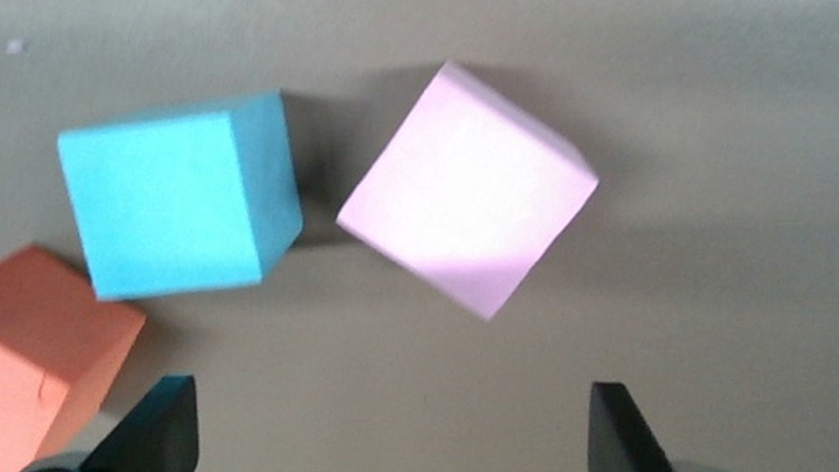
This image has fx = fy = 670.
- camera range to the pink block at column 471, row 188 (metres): 0.21
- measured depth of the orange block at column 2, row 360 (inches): 10
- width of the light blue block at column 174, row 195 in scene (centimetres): 8
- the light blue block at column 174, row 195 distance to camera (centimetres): 22
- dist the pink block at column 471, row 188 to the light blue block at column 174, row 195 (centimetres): 10
